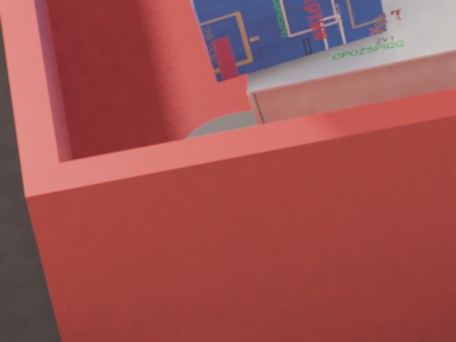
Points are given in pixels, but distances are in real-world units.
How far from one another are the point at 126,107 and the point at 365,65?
0.492 feet

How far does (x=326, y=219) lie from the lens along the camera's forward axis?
0.610m

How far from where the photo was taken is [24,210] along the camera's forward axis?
2.431 ft

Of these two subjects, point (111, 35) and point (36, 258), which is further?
point (111, 35)

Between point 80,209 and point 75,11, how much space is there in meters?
0.245

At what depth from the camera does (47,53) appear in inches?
27.00

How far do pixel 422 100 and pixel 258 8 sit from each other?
0.081m

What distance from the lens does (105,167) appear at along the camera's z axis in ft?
1.918

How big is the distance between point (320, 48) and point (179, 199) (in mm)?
101

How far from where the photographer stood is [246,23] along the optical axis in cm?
64.8

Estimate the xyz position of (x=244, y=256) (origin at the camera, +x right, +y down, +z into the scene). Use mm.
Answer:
(6, 28, 616)

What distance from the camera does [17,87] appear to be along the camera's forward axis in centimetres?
61.4

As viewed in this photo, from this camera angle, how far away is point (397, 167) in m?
0.599

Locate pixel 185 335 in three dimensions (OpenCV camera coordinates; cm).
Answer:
(-1.5, 5.6, 64.0)

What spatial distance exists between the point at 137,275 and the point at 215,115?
16.3 centimetres

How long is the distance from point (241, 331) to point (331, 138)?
9.2 cm

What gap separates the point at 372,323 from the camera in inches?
25.68

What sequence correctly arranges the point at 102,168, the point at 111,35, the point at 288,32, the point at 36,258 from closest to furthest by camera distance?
the point at 102,168, the point at 288,32, the point at 36,258, the point at 111,35

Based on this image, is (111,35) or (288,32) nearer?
(288,32)

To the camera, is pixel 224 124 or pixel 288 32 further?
pixel 224 124

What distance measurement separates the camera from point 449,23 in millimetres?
657

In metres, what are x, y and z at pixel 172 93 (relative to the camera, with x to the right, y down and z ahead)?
(-0.023, -0.032, 0.775)

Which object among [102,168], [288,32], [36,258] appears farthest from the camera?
[36,258]
